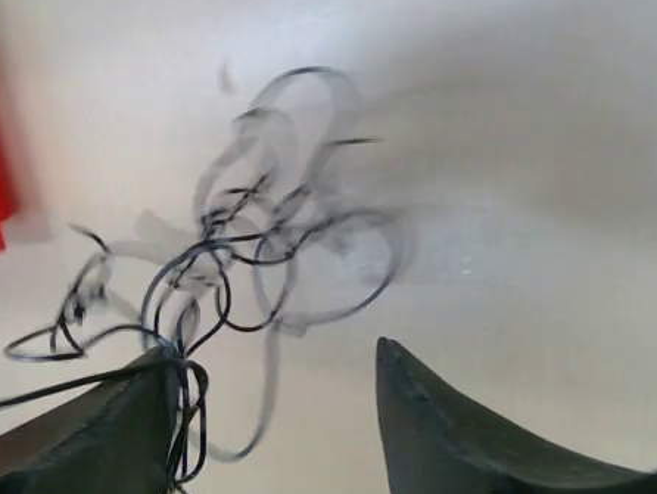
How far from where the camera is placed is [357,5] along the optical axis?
197 millimetres

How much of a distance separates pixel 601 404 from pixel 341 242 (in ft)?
0.360

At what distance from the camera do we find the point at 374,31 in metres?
0.198

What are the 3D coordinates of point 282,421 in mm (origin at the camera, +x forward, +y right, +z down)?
(277, -23, 84)

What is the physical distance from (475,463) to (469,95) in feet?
0.469

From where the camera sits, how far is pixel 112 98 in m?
0.259

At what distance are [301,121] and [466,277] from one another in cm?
8.4

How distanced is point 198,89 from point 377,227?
92 mm

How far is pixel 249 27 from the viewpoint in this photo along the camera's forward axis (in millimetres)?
217

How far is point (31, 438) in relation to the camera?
8.2cm

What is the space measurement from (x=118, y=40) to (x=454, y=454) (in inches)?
9.09

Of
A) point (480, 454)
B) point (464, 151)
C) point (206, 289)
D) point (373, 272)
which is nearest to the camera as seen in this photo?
point (480, 454)

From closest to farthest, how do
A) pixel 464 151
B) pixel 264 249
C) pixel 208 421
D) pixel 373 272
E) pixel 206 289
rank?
pixel 464 151
pixel 373 272
pixel 264 249
pixel 206 289
pixel 208 421

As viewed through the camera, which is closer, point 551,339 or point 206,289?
point 551,339

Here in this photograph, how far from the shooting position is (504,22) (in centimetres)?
18.0

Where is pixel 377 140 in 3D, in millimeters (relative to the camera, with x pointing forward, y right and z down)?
(210, 17, -37)

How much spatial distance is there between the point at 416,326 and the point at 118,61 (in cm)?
16.8

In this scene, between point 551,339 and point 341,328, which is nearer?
point 551,339

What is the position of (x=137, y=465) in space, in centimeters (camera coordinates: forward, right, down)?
(10.6, -3.6, 4.1)

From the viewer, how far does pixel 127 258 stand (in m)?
0.289

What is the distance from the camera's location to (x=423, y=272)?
21.8 cm

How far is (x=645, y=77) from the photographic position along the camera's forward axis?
16.8 centimetres

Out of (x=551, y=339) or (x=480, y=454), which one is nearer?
(x=480, y=454)
